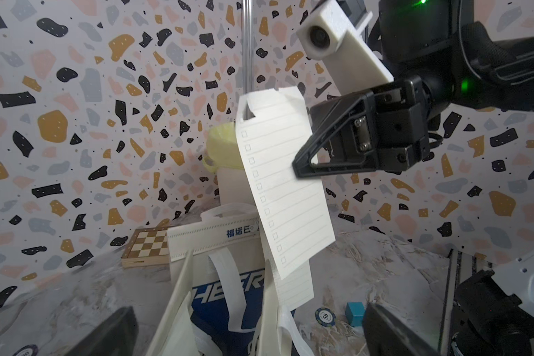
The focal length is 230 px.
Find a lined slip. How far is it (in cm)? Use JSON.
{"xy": [290, 200], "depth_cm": 18.6}
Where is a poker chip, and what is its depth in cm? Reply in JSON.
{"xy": [324, 314], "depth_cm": 46.5}
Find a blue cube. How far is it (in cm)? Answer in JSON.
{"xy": [354, 307], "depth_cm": 44.7}
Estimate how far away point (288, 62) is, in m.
0.774
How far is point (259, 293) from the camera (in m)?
0.329
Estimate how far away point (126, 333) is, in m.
0.089
